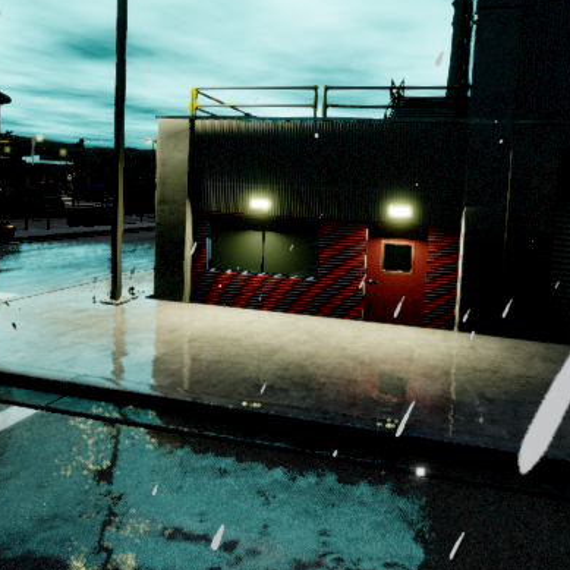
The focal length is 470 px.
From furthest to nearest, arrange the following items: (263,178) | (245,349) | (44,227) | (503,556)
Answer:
(44,227)
(263,178)
(245,349)
(503,556)

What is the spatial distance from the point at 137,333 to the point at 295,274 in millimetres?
4038

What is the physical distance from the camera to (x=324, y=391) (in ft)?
24.6

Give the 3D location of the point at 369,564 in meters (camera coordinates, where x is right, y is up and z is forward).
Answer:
(0.80, -2.48, 4.51)

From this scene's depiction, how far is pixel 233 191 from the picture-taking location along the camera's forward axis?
12.3 metres

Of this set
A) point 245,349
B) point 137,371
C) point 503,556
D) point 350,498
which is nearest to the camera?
point 503,556

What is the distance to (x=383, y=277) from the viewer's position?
11521 millimetres

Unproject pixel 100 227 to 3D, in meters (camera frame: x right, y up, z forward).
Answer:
(-12.97, 4.31, 35.04)

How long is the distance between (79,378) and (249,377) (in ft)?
8.46

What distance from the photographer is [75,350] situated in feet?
30.3

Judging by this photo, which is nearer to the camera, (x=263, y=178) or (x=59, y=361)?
(x=59, y=361)

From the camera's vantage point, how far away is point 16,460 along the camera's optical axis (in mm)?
6233

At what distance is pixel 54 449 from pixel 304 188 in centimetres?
760

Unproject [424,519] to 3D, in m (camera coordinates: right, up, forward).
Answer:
(1.48, -2.39, 5.07)

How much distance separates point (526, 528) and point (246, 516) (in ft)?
9.39

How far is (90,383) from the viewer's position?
7735 millimetres

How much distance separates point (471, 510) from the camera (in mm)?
5182

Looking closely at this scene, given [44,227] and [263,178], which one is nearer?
[263,178]

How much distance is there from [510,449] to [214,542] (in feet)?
16.2

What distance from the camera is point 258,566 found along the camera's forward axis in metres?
4.54

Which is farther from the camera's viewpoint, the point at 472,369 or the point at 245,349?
the point at 245,349

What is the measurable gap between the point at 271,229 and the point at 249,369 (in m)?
4.87

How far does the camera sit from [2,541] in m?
4.94
